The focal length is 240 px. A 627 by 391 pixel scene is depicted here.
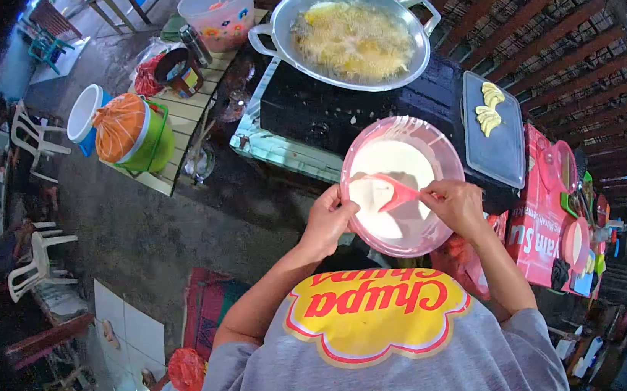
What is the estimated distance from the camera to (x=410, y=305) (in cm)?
21.2

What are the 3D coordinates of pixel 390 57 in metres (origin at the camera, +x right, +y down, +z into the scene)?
(0.152, -0.284, 0.401)

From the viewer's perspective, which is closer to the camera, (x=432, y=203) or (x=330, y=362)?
(x=330, y=362)

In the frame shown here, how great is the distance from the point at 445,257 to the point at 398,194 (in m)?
0.450

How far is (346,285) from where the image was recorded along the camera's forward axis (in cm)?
25.7

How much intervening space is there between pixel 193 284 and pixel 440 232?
1340 mm

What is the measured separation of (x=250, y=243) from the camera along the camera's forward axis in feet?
4.009

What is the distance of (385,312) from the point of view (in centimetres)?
21.1

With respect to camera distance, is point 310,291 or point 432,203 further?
point 432,203

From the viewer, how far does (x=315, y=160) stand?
1.803 feet

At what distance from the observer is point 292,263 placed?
31.9 centimetres

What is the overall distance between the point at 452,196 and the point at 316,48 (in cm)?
37.0

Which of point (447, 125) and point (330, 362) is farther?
point (447, 125)

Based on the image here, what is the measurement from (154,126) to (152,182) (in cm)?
28.3

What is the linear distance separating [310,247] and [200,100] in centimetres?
76.7

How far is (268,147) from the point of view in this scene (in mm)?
552

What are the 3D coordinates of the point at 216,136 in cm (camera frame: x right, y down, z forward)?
(-54.7, -32.9, 120.6)

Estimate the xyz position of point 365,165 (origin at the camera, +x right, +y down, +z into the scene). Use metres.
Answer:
(0.100, -0.058, 0.445)

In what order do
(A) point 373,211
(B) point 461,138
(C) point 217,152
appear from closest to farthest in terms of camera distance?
(A) point 373,211 → (B) point 461,138 → (C) point 217,152

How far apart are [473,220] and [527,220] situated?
529 mm

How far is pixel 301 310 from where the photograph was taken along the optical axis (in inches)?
9.16

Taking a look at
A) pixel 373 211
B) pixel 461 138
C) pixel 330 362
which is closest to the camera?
pixel 330 362

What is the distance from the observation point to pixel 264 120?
19.85 inches
